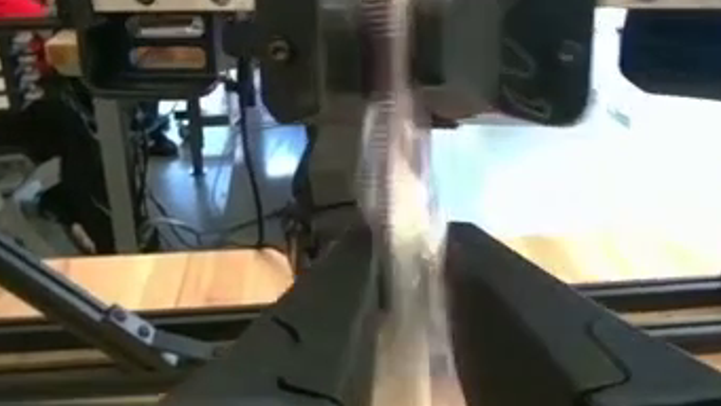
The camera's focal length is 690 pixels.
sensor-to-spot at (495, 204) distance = 2.45 m
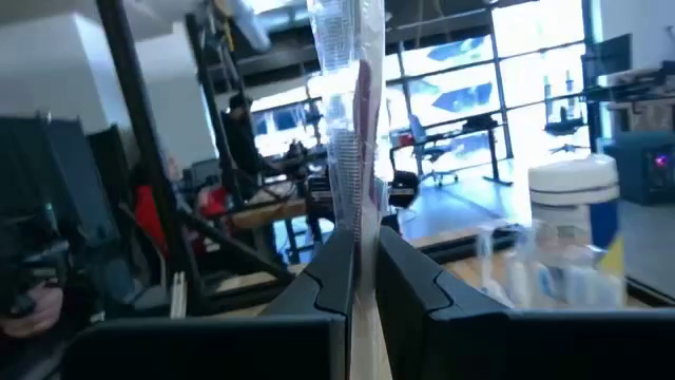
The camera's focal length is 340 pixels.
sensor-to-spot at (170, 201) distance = 0.67 m
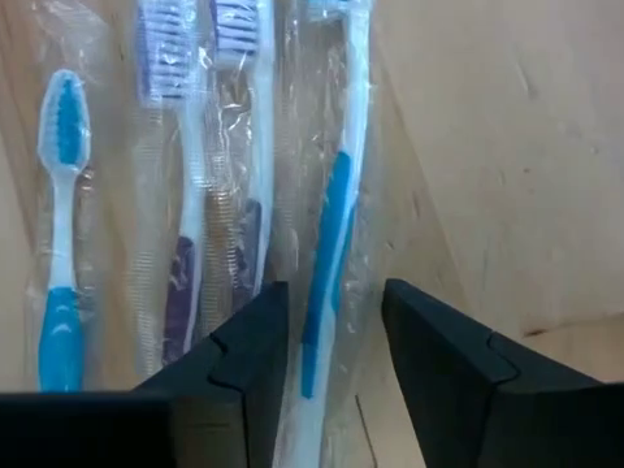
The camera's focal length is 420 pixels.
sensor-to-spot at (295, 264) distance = 0.11 m
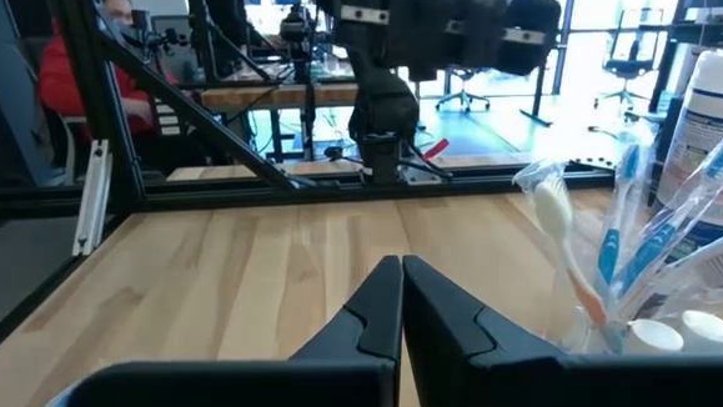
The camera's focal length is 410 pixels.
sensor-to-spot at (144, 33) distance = 1.55 m
